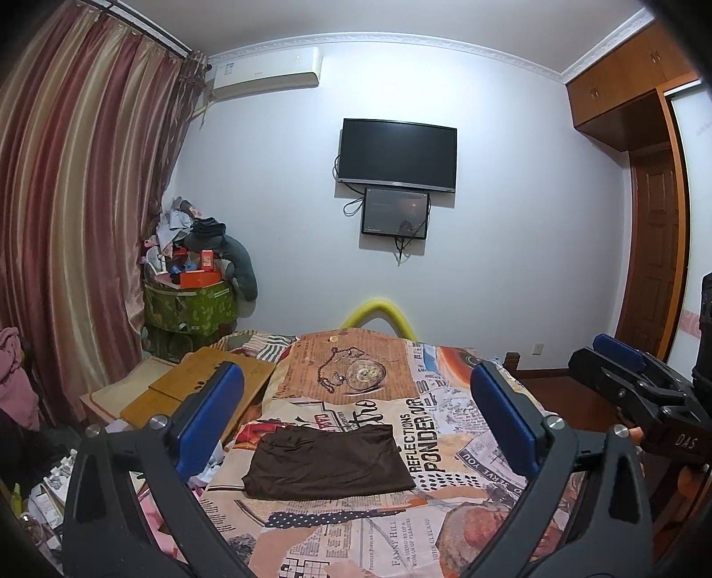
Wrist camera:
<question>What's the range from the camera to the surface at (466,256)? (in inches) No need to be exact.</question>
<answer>I'd estimate 66 inches.</answer>
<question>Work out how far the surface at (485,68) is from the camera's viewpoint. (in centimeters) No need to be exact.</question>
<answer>I'd say 138 centimeters.</answer>
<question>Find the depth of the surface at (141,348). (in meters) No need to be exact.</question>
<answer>The depth is 1.28 meters.</answer>
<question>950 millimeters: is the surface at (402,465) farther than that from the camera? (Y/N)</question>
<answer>N</answer>
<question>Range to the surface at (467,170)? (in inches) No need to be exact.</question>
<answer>About 61 inches from the camera.</answer>
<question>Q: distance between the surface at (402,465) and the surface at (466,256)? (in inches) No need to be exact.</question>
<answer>Estimated: 59 inches.</answer>
